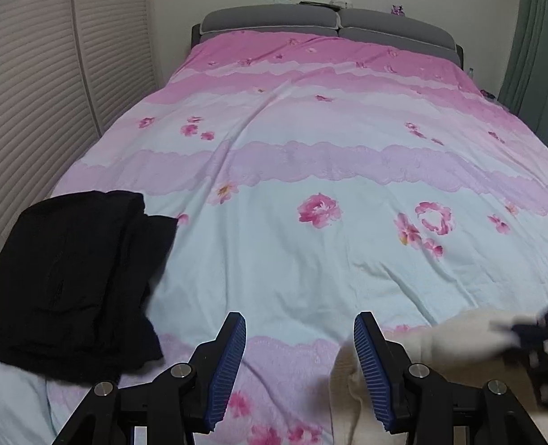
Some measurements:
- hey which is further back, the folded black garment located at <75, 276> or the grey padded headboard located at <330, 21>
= grey padded headboard
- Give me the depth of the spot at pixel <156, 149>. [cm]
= 56
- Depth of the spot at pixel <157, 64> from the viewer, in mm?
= 1826
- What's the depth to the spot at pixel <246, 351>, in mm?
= 292
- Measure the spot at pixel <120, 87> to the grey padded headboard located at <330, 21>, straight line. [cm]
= 140
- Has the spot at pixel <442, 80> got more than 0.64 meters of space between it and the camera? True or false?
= true
